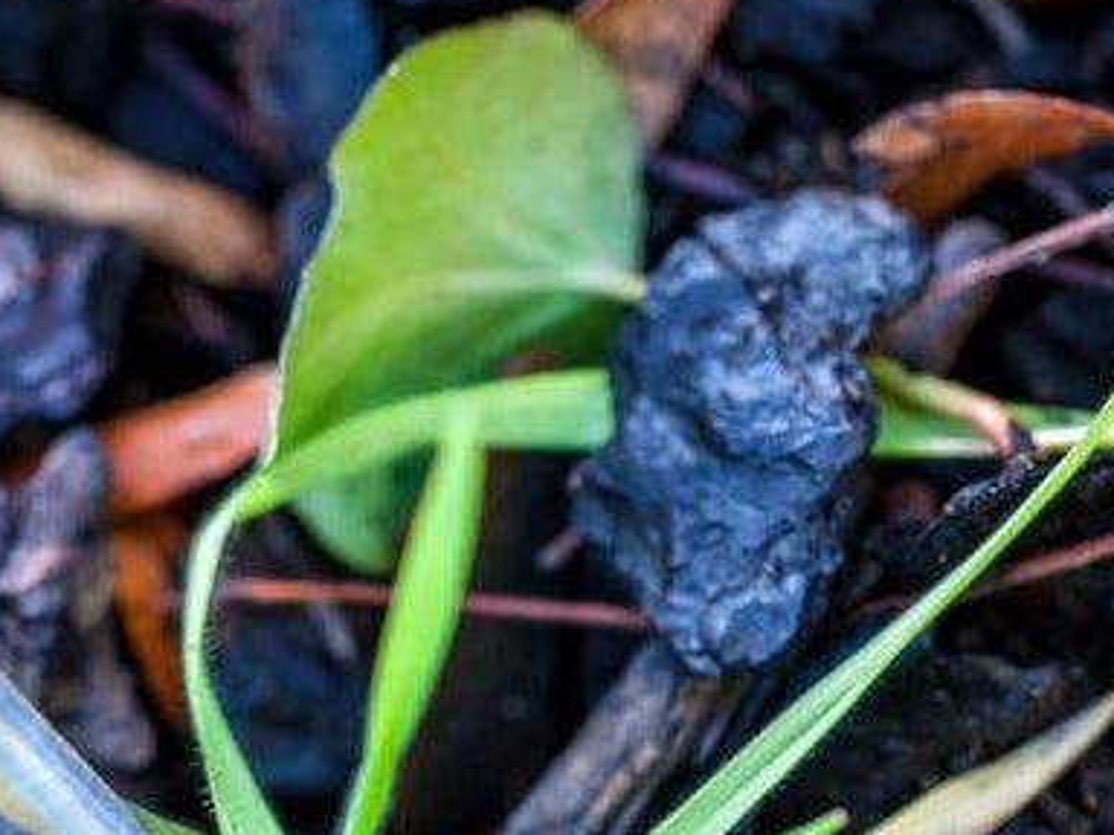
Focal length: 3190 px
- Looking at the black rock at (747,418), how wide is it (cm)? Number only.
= 2.4
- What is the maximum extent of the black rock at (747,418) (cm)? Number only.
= 4.4
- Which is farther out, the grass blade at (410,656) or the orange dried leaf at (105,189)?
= orange dried leaf
